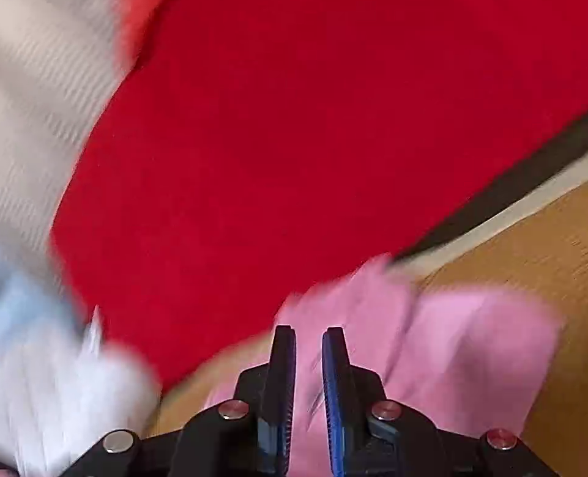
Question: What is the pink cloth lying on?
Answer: A tan surface

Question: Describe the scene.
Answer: A black two-fingered gripper reaches toward a crumpled pink cloth on a tan surface. A large red piece, apparently fabric, fills much of the view behind it, with pale, textured material and a fluffy-looking white item at the left. The image is blurred.

Question: Is the big red cloth @ (x=389, y=81) or is the point @ (x=52, y=405) the farther one from the camera?
Answer: point @ (x=52, y=405)

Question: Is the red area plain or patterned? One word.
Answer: Plain

